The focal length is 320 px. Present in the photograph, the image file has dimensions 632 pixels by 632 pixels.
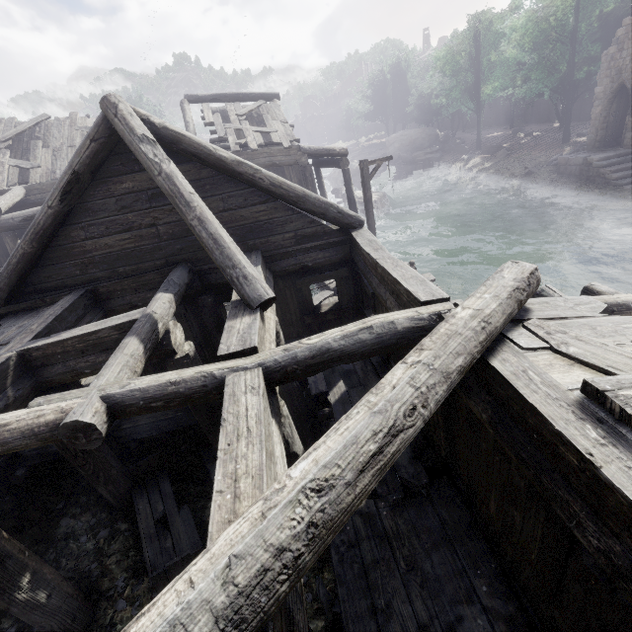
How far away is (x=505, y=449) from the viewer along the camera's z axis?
2893 millimetres

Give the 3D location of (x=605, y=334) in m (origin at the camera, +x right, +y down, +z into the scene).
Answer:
(2.89, 0.18, 3.15)

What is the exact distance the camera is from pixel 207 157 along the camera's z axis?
20.4ft

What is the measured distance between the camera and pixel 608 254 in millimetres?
15023

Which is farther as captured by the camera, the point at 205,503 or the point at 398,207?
the point at 398,207

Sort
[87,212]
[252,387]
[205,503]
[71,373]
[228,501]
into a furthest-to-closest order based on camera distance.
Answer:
[205,503] > [87,212] > [71,373] > [252,387] > [228,501]

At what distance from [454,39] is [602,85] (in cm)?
1765

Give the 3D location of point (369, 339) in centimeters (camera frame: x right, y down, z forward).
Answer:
(60, 26, 351)

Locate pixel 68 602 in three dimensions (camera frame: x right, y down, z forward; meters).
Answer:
(-3.87, 4.48, 4.94)

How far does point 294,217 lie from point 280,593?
21.8ft

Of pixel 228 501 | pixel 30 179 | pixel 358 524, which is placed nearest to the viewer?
pixel 228 501

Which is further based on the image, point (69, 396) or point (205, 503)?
point (205, 503)

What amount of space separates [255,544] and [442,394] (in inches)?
62.1

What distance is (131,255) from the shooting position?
278 inches

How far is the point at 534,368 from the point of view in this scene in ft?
8.82

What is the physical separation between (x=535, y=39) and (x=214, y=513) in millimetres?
38545

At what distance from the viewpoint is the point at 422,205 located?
1117 inches

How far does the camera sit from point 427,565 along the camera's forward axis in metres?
4.09

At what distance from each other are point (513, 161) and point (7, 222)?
3596cm

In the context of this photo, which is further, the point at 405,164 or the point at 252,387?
the point at 405,164

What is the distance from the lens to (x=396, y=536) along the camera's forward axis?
176 inches

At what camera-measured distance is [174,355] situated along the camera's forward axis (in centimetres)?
551

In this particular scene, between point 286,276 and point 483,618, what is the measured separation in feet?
22.1
